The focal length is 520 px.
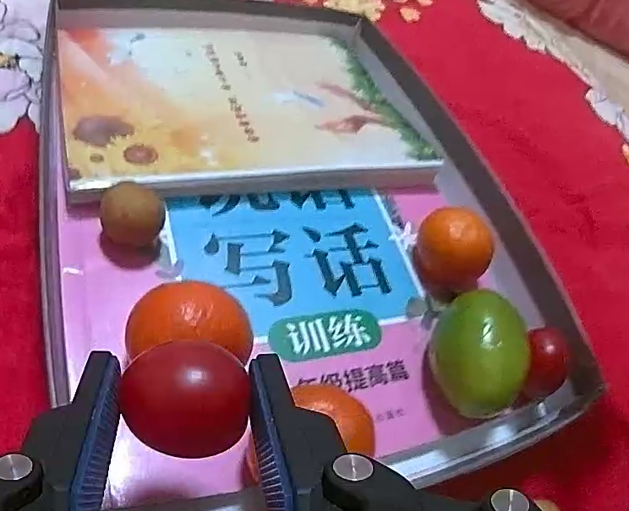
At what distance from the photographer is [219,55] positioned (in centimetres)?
29.7

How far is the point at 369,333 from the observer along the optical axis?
0.722 feet

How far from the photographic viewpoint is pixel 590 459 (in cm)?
22.2

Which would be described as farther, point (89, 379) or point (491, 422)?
point (491, 422)

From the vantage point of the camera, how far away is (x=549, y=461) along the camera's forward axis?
21.7 cm

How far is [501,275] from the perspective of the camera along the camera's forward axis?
0.27m

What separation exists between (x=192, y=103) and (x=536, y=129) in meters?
0.26

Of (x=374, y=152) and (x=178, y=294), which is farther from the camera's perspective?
(x=374, y=152)

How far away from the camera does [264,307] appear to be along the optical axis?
210 millimetres

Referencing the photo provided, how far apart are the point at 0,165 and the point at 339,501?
20.8cm

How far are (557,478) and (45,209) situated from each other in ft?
0.83

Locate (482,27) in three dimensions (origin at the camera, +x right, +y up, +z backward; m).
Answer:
(0.172, 0.212, -0.451)

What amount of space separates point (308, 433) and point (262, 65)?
10.37 inches

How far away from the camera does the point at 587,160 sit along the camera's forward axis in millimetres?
373

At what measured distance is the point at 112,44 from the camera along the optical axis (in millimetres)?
274

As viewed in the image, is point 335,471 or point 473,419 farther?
point 473,419

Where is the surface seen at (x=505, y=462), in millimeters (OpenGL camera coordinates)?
(89, -90, -209)

